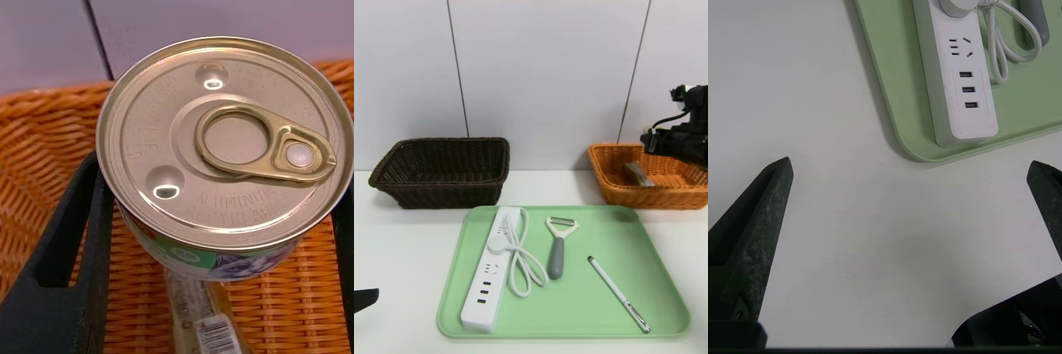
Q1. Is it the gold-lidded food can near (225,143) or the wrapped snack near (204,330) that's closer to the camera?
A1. gold-lidded food can

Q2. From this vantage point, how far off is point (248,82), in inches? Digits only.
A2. 4.5

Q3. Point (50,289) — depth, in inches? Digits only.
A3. 3.2

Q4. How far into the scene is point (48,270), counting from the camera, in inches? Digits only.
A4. 3.6

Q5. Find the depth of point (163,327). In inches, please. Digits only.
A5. 9.8

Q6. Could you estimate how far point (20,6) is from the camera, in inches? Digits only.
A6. 7.3

